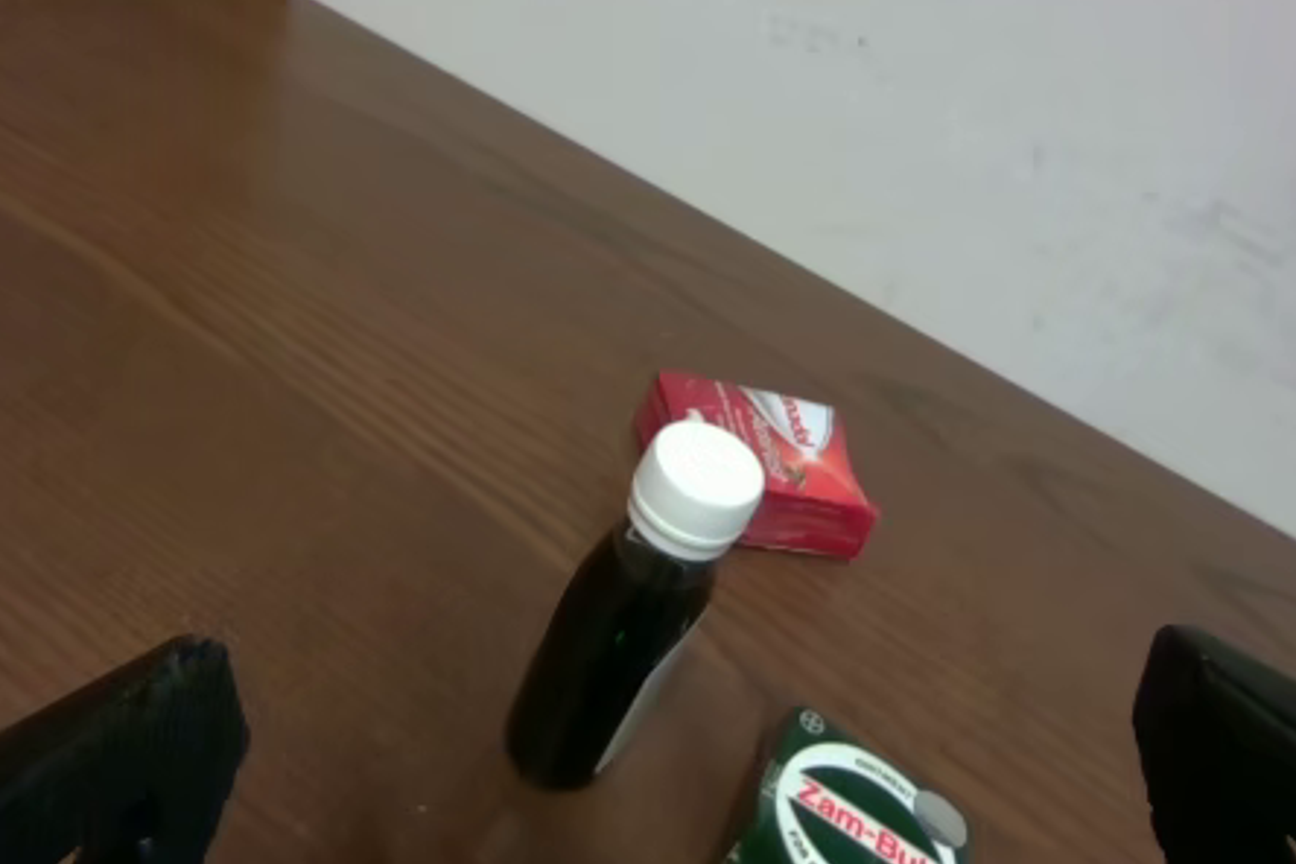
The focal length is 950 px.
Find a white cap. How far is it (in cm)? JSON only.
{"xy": [696, 494], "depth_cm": 21.7}
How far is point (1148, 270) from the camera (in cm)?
56.2
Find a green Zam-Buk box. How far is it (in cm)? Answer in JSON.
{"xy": [845, 815], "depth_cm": 26.3}
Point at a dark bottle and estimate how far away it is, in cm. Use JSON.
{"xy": [637, 594], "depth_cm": 22.8}
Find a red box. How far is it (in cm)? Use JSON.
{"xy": [818, 515], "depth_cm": 37.6}
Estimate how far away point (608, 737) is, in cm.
25.9
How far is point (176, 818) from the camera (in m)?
0.09
